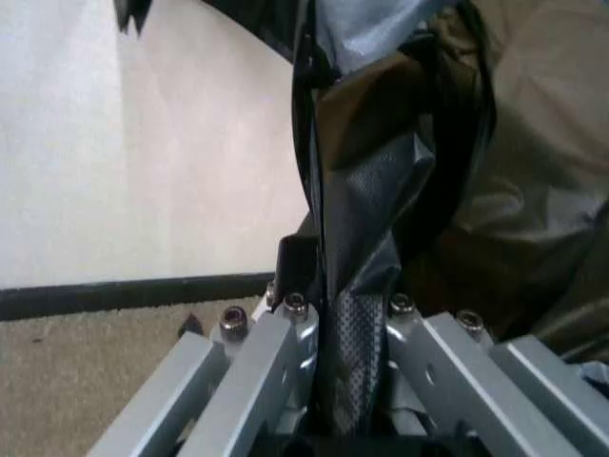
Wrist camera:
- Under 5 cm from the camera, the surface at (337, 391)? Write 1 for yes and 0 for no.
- 0
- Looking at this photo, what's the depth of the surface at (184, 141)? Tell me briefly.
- Depth: 39.4 cm.
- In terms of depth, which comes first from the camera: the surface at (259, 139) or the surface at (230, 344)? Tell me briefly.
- Should be the surface at (230, 344).
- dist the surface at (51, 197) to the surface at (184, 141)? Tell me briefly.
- My estimate is 16.7 cm.
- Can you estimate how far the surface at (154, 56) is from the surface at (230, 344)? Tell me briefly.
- Approximately 32.0 cm.
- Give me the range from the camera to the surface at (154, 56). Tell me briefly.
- The camera is 32.4 cm from the surface at (154, 56).
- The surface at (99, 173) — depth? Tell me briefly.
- Close to 37.8 cm.
